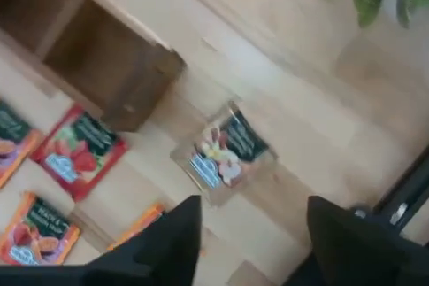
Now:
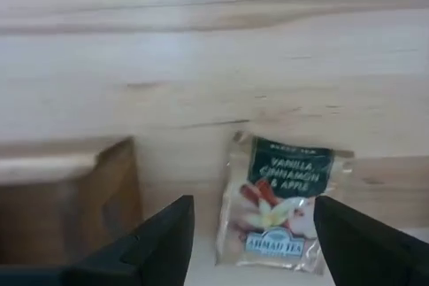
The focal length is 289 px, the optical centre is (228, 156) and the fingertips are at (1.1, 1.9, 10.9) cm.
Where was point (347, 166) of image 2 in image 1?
[270, 161]
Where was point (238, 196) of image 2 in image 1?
[208, 131]
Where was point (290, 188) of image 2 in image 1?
[235, 147]
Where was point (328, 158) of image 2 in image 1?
[262, 148]
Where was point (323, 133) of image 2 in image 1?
[270, 134]
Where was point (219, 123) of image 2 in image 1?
[228, 91]
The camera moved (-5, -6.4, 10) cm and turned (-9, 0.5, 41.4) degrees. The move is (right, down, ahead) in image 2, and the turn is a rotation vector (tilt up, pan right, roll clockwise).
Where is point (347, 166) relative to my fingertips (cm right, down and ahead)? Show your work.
Match in image 1: (270, 161)
Lens distortion: small
With the camera's turn undone = (270, 161) rotated by (9, -0.5, -41.4) degrees = (245, 90)
Shift in x = 245 − 347 = -102 px
Pixels from centre = 245 − 228 = 17 px
Depth = (focal length × move right − pixels from centre × move ahead) ÷ shift = (289 × (-5) − 17 × 10) ÷ (-102) = (-1445 − 170) ÷ (-102) = -1615 ÷ (-102) = 15.8 cm
Right of the camera = (x − centre x) × depth ÷ focal length = (347 − 228) × 15.8 ÷ 289 = 6.5 cm
Down from the camera = (y − centre y) × depth ÷ focal length = (166 − 156) × 15.8 ÷ 289 = 0.5 cm
Offset = (right, down, depth) − fingertips = (6.5, 0.5, 15.8) − (1.1, 1.9, 10.9) = (5.4, -1.4, 4.9) cm
Between the fingers? no
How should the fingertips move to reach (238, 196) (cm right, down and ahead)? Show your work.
Match in image 1: (208, 131)
Lens distortion: small
With the camera's turn undone = (208, 131) rotated by (9, -0.5, -41.4) degrees = (178, 109)
Shift in y = 109 − 196 = -87 px
Pixels from centre = 109 − 156 = -47 px
Depth = (focal length × move down − pixels from centre × move ahead) ÷ shift = (289 × (-6.4) − (-47) × 10) ÷ (-87) = (-1849.6 − (-470)) ÷ (-87) = -1379.6 ÷ (-87) = 15.9 cm
Right of the camera = (x − centre x) × depth ÷ focal length = (238 − 228) × 15.9 ÷ 289 = 0.6 cm
Down from the camera = (y − centre y) × depth ÷ focal length = (196 − 156) × 15.9 ÷ 289 = 2.2 cm
Offset = (right, down, depth) − fingertips = (0.6, 2.2, 15.9) − (1.1, 1.9, 10.9) = (-0.5, 0.3, 5.0) cm
Between the fingers? no
